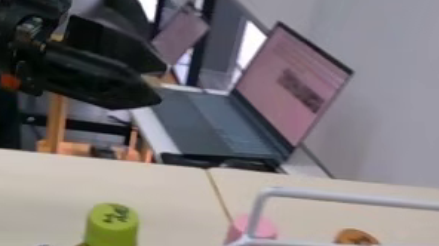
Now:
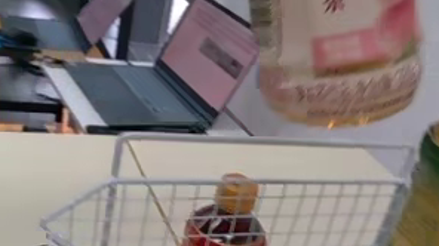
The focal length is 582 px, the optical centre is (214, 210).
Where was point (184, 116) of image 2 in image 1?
[259, 148]
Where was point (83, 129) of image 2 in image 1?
[157, 157]
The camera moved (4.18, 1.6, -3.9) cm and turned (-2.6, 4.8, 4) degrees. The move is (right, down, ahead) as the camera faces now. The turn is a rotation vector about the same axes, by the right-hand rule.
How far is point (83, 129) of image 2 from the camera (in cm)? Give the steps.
Match in image 1: (157, 157)
Lens distortion: small
Corrected for the turn = (157, 157) rotated by (2.6, -4.8, -4) degrees = (102, 135)
Parallax in x = 102 − 83 = 19 px
Pixels from centre = 102 − 214 = -112 px
Depth = (focal length × move right − pixels from centre × move ahead) / parallax = (582 × 4.18 − (-112) × (-3.9)) / 19 = (2432.76 − 436.8) / 19 = 1995.96 / 19 = 105.1 cm
